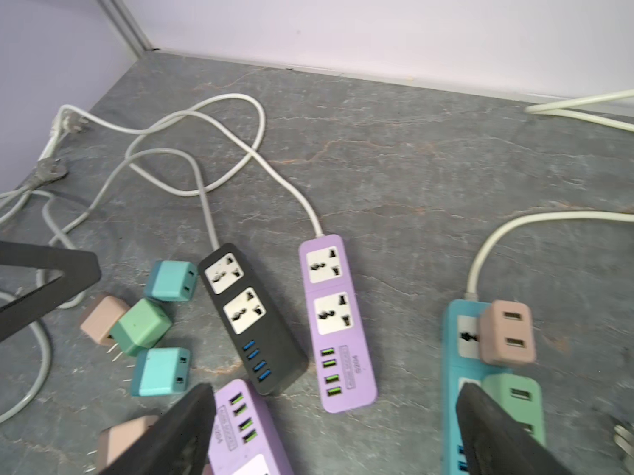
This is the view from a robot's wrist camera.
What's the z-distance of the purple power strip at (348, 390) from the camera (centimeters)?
24.9 cm

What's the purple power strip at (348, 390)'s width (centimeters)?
4.9 cm

